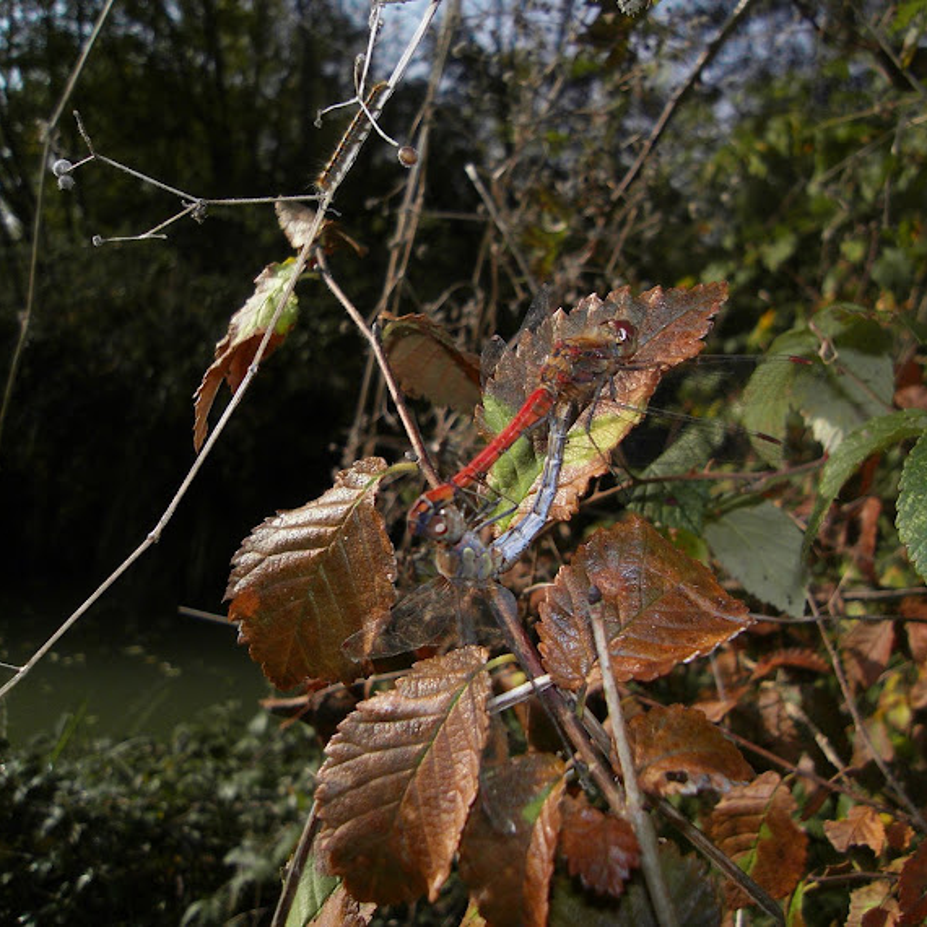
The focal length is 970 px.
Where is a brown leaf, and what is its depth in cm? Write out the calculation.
Location: (405, 781)
Opposite edges: (356, 898), (464, 648)
Apparent size = √((464 − 356)² + (898 − 648)²) = 272 px
Physical size ≈ 3.2 cm
Depth = focal length × physical size ÷ apparent size = 970 × 3.2 ÷ 272 = 11.4 cm
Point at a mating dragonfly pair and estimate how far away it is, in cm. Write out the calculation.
Location: (568, 409)
Opposite edges: (366, 659), (708, 285)
Apparent size = √((708 − 366)² + (659 − 285)²) = 507 px
Physical size ≈ 7.2 cm
Depth = focal length × physical size ÷ apparent size = 970 × 7.2 ÷ 507 = 13.8 cm
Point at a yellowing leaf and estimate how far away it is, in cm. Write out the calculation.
Location: (246, 340)
Opposite edges: (192, 444), (293, 259)
Apparent size = √((293 − 192)² + (444 − 259)²) = 211 px
Physical size ≈ 3.4 cm
Depth = focal length × physical size ÷ apparent size = 970 × 3.4 ÷ 211 = 15.6 cm
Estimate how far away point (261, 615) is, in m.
0.132
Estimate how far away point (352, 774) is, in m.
0.113
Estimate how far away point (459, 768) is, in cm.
11.2
